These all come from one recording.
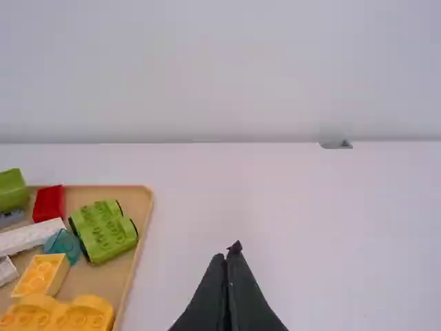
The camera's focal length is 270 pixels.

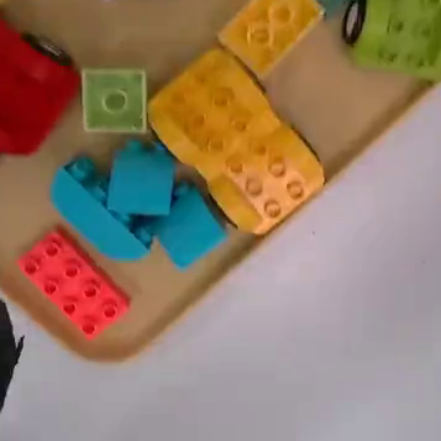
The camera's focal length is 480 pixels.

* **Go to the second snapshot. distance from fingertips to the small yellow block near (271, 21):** 18.3 cm
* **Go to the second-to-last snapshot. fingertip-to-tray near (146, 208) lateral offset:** Left 11.7 cm
